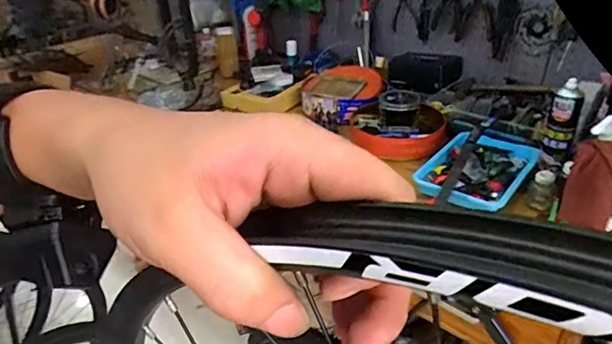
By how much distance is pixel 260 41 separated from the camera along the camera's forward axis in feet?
8.561

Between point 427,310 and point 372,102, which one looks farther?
point 372,102

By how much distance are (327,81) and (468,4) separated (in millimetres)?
573

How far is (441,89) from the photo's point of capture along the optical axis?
171.6cm

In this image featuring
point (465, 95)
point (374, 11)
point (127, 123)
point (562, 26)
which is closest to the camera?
point (127, 123)

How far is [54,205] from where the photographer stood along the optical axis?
0.227m

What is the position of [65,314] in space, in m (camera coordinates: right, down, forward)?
(-0.656, 0.389, 1.286)

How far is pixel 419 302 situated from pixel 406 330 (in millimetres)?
249

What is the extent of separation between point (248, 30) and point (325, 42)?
500 mm

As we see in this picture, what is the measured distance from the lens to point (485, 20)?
5.504ft

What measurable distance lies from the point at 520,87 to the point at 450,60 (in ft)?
0.840

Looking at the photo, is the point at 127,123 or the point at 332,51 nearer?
the point at 127,123

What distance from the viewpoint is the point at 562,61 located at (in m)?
1.449

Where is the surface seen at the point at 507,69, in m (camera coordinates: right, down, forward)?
(0.720, -0.365, 1.683)

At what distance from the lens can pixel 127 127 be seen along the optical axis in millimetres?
175

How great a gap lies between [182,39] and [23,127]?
1.663 metres

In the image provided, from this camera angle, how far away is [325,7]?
2.284 meters

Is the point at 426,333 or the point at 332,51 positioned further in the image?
the point at 332,51

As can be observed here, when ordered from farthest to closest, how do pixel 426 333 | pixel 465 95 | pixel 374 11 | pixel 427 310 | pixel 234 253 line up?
pixel 374 11, pixel 465 95, pixel 426 333, pixel 427 310, pixel 234 253

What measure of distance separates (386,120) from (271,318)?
4.808 feet

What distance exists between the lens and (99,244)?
222 mm

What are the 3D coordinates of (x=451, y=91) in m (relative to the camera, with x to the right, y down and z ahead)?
(0.522, -0.288, 1.697)

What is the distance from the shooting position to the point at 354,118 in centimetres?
163.5
